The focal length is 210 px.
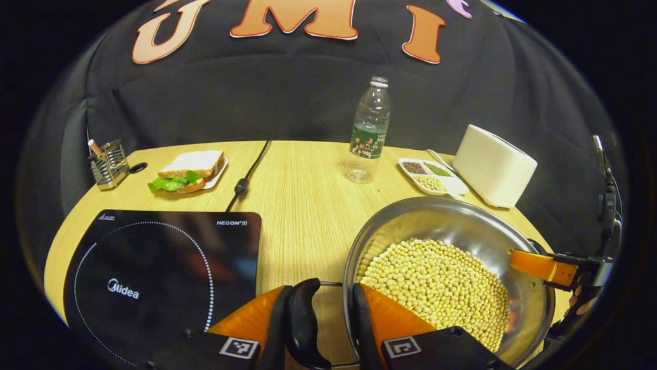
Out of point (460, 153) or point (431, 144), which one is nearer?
point (460, 153)

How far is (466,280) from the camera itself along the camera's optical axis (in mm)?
195

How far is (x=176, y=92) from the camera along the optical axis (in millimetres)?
446

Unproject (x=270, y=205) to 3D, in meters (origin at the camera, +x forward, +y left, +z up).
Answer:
(0.307, 0.090, -0.035)

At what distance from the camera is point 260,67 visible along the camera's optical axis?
0.447 meters

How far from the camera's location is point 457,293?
0.177 metres

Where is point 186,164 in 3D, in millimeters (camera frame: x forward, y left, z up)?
(322, 273, 52)

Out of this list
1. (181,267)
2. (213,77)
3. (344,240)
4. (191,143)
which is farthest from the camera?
(191,143)

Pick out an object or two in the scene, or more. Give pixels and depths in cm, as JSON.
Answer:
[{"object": "induction cooktop", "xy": [161, 275], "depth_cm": 12.3}, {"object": "black pot handle", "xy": [302, 325], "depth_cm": 8.7}, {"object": "yellow beans", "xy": [440, 287], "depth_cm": 18.8}, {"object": "wooden table", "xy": [301, 192], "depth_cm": 34.7}]

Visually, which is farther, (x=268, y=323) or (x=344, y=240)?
(x=344, y=240)

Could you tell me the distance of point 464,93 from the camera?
1.718 ft

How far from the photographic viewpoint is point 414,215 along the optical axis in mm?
239

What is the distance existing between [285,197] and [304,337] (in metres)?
0.265

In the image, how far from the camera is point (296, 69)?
453mm

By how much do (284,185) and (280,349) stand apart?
1.035 ft

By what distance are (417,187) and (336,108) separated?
1.049 feet

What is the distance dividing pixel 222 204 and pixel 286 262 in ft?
0.523

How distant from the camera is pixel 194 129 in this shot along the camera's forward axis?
54.4 cm
